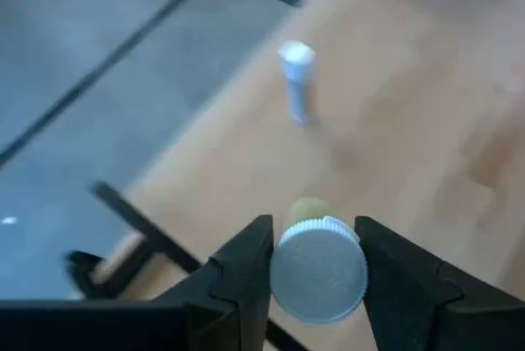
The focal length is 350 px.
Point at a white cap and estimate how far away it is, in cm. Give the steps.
Location: (318, 272)
Edges: (314, 219), (322, 323)
Size in pixels = √((322 − 314)² + (323 − 219)²) = 104 px
Physical size ≈ 2.7 cm
Distance = focal length × physical size ÷ size in pixels = 350 × 2.7 ÷ 104 = 9.1 cm
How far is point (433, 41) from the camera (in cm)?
31.2
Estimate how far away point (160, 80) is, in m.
1.600
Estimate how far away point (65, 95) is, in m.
1.625
